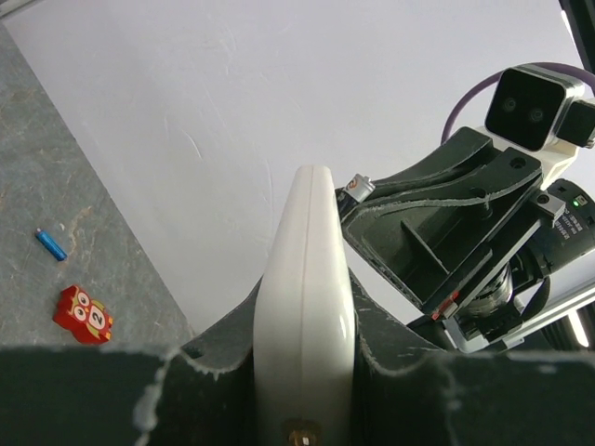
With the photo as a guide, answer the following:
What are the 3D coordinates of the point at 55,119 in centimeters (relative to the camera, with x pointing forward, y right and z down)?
(67.5, -40.1, -17.2)

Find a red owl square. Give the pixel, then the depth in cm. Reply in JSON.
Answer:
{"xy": [84, 315], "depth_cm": 47.0}

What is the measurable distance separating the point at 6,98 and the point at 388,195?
0.61 metres

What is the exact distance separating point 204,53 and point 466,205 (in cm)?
69.1

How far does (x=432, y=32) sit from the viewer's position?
0.76 meters

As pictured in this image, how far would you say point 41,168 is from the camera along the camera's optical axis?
569mm

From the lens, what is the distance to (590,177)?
2.662 feet

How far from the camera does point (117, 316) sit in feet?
1.85

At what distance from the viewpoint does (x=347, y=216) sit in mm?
166

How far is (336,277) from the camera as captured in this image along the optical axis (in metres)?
0.08

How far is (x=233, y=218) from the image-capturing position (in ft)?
2.64

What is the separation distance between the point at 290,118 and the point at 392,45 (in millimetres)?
241

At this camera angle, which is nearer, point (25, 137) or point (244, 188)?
point (25, 137)

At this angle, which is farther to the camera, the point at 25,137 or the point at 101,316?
the point at 25,137

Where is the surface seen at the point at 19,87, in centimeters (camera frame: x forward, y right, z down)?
(61.9, -42.1, -20.5)

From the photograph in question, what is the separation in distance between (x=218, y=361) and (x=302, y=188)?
79 mm

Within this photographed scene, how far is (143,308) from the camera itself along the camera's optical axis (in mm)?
640

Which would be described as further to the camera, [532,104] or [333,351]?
[532,104]
